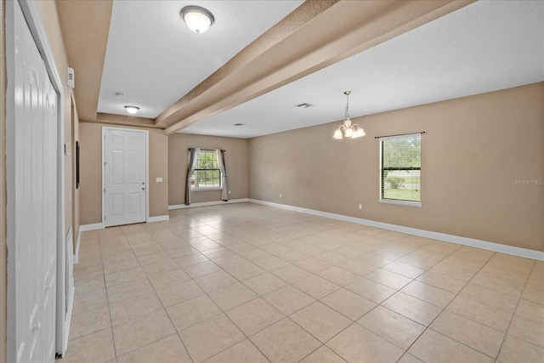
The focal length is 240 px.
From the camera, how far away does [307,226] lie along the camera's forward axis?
18.7ft

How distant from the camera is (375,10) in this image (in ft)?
6.12

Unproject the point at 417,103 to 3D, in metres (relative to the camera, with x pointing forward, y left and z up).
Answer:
(4.60, -2.77, 1.48)

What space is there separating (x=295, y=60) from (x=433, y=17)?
4.07ft

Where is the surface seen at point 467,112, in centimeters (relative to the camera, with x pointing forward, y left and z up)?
(417, -337, 118)

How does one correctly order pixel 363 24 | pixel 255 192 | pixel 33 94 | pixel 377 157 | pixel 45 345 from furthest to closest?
pixel 255 192 → pixel 377 157 → pixel 363 24 → pixel 45 345 → pixel 33 94

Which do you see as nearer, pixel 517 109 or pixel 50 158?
pixel 50 158

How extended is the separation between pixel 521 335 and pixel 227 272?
9.62 feet

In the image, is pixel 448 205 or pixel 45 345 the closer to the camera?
pixel 45 345

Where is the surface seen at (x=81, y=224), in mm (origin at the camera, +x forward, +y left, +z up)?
(5297, 4173, -948)

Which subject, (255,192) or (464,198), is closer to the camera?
(464,198)

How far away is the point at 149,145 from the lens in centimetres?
619

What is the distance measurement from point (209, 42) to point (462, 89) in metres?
3.90

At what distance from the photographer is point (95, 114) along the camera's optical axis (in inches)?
191

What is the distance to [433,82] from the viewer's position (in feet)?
11.5

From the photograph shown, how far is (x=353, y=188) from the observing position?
19.7 feet

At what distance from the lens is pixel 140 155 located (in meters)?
6.04

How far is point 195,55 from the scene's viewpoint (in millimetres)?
2725

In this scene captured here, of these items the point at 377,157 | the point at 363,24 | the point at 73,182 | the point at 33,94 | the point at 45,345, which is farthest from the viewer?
the point at 377,157

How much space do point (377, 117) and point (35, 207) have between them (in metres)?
5.75

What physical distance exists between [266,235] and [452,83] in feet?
13.1

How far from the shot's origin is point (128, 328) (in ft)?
6.96

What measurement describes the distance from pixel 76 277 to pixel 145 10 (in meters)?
3.17
